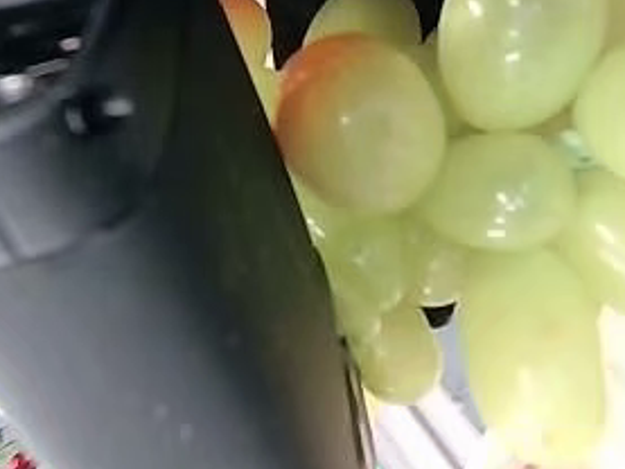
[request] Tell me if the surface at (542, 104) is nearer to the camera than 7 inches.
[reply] yes
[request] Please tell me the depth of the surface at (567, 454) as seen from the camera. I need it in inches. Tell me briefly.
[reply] I'd say 4 inches.
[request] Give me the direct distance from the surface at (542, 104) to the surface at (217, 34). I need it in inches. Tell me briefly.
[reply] Best guess: 2 inches.
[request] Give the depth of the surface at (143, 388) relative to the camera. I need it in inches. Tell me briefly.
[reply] Looks like 3 inches.
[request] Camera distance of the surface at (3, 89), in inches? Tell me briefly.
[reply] About 2 inches.
